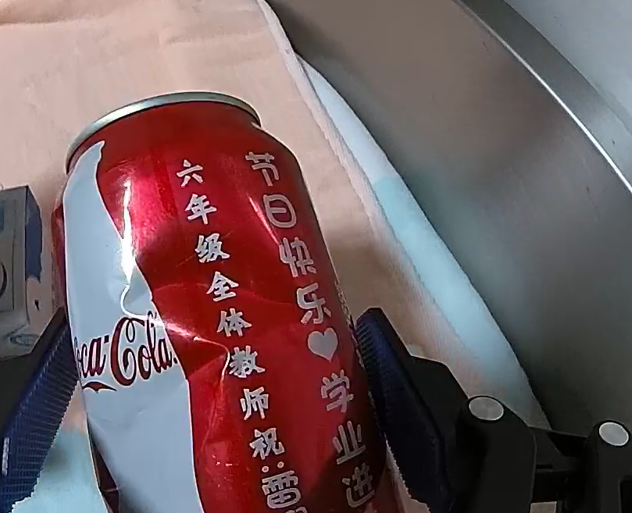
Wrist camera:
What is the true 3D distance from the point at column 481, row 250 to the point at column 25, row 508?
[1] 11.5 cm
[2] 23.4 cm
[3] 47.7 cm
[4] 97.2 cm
[2]
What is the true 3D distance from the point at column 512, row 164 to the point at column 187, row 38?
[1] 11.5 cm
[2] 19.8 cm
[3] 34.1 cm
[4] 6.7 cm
[2]
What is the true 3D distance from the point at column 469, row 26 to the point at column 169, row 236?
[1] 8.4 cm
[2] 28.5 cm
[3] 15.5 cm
[3]
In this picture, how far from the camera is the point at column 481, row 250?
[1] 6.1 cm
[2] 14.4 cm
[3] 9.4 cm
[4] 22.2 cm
[4]
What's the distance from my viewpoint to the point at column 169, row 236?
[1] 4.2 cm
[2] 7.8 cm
[2]
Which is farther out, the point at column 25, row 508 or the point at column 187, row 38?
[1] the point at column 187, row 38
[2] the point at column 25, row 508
[1]
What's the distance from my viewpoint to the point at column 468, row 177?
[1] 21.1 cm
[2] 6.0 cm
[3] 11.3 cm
[1]
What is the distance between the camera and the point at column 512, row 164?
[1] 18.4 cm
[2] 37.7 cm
[1]
